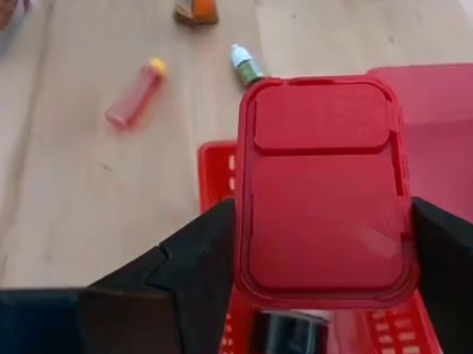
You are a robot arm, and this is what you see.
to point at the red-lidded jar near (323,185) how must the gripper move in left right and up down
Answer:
right: 0.0 in; up: 0.5 in
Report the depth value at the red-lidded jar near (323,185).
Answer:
approx. 3.9 in
